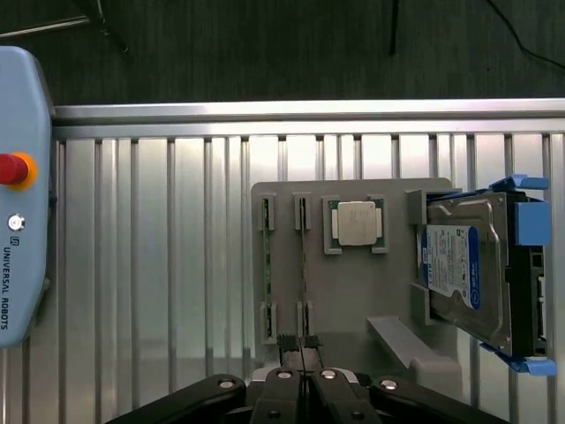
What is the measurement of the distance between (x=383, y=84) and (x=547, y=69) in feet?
1.968

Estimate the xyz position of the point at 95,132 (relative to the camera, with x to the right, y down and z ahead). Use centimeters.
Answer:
(-20.0, -9.0, 37.2)

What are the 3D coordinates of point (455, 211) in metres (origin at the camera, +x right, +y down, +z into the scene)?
(0.136, -0.004, 0.270)

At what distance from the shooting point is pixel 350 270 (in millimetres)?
357

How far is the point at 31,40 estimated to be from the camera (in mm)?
1246

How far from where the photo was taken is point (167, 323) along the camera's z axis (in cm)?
36.5

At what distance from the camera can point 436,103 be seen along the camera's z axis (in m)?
0.368

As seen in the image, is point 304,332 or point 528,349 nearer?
point 528,349

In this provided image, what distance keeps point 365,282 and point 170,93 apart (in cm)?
111.8

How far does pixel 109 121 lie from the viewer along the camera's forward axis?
37.4cm

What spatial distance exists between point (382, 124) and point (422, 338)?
22.8cm

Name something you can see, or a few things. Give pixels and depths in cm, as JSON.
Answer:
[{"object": "hard drive", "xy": [463, 269], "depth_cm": 26.0}, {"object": "processor chip", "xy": [357, 221], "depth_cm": 34.5}]

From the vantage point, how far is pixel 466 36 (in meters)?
1.244

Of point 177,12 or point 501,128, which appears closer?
point 501,128

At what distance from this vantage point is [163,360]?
36.4cm

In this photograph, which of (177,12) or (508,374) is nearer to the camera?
(508,374)

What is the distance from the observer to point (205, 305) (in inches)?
14.39

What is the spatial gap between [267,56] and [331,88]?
0.843 feet
